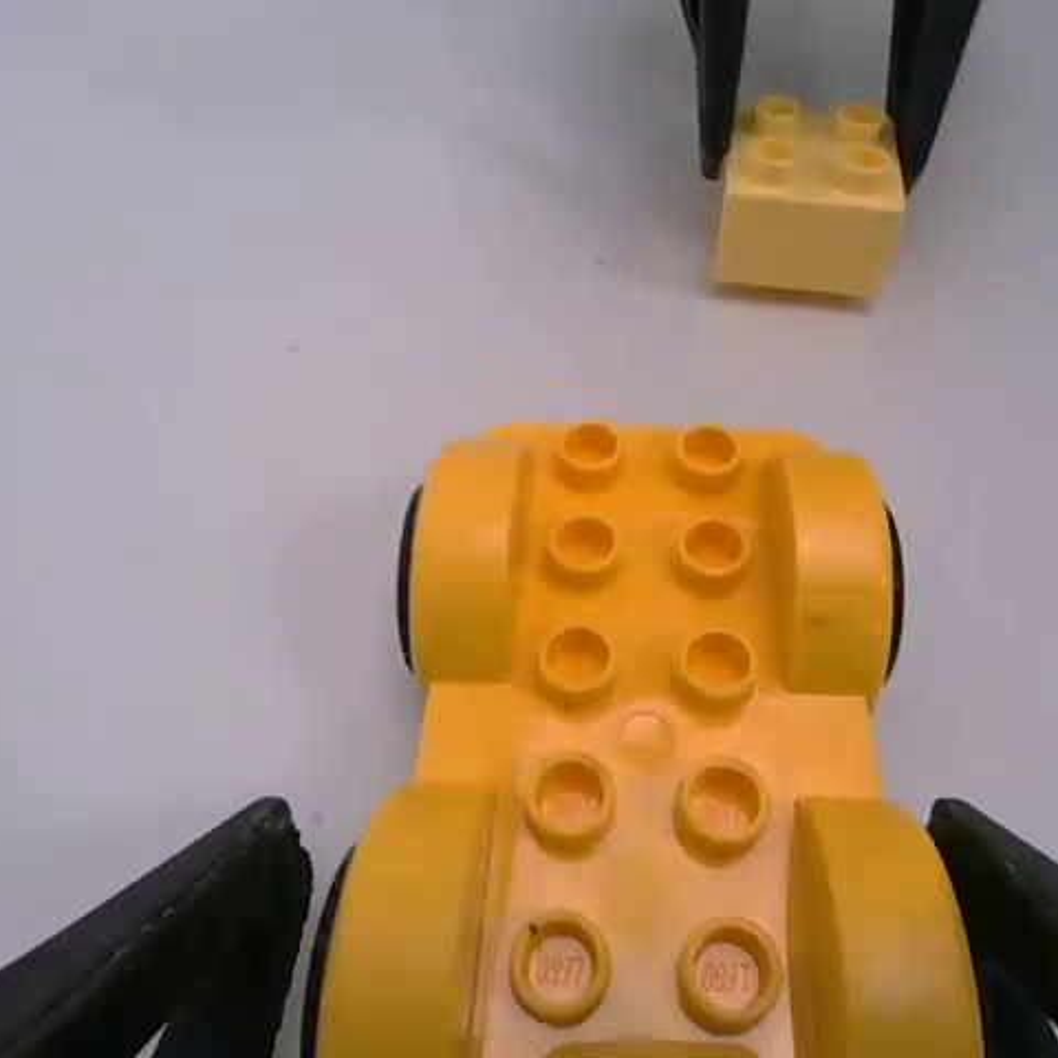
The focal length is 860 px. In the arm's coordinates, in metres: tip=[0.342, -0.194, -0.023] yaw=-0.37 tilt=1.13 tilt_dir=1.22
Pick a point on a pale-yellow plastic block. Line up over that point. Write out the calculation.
Pale-yellow plastic block: at (814, 188)
Where the gripper would land: (605, 849)
Error right in the image ≈ 0.040 m
Error up in the image ≈ 0.113 m
Image right, in the arm's axes = (cos(yaw), sin(yaw)) = (cos(-0.37), sin(-0.37)) = (0.932, -0.362)
Image up, in the arm's axes = (-sin(yaw), cos(yaw)) = (0.362, 0.932)
Move = error right × image right + error up × image up = 0.040 × (0.932, -0.362) + 0.113 × (0.362, 0.932) = (0.078, 0.091) m
Target = tip + move = (0.342, -0.194) + (0.078, 0.091) = (0.420, -0.103) m
Length of the move = √(0.078² + 0.091²) = 0.120 m
Lined up before moving (within 0.02 m)? 0.120 ≥ 0.02, so no
